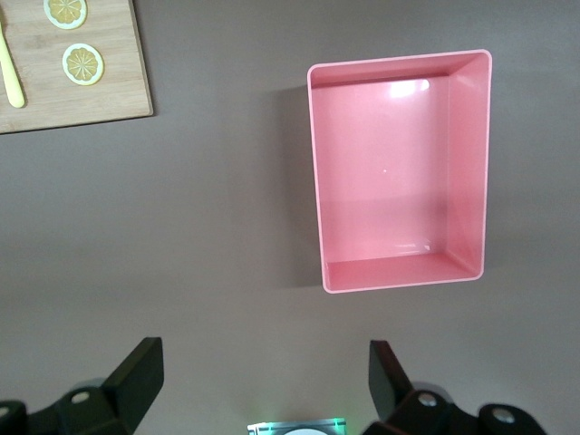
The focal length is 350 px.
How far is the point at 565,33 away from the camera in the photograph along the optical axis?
0.533 meters

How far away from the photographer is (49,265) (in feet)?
2.007

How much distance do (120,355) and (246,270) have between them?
0.976 feet

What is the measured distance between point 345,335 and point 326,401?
0.150 metres

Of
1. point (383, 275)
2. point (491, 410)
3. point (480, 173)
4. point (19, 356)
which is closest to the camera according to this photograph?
point (491, 410)

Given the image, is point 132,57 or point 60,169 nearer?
point 132,57

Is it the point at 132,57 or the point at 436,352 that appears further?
the point at 436,352

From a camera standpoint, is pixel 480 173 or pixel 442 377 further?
pixel 442 377

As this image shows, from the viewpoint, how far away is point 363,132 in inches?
22.19

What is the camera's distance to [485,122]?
0.474 meters

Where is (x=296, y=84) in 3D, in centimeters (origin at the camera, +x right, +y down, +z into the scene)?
(0.7, -21.0, 54.7)

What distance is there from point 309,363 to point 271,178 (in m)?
0.359

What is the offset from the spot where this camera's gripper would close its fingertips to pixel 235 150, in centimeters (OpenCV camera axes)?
(-8.2, -17.0, 40.6)

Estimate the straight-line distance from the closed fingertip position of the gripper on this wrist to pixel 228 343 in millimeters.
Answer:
531

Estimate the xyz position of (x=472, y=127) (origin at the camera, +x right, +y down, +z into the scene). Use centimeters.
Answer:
(26.0, -13.2, 50.3)

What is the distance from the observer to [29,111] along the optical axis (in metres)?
0.537

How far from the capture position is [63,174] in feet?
1.883

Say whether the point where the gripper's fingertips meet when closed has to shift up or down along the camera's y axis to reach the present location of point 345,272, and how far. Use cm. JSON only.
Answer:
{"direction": "down", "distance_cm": 2.8}

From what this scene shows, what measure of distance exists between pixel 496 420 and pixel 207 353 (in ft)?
2.087

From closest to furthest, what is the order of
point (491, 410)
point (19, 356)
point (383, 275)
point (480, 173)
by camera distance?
point (491, 410) → point (480, 173) → point (383, 275) → point (19, 356)

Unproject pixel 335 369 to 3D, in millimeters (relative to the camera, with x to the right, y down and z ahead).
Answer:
(83, 288, 670)

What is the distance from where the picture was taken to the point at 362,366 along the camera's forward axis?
2.194 feet

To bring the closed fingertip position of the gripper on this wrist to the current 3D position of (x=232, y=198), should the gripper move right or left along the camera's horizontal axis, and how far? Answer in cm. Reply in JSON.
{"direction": "left", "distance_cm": 8.9}

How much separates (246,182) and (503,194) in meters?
0.435

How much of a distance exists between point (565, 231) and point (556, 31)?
32.7 cm

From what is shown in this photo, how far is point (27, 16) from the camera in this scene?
505mm

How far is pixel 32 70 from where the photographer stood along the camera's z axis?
0.522 meters
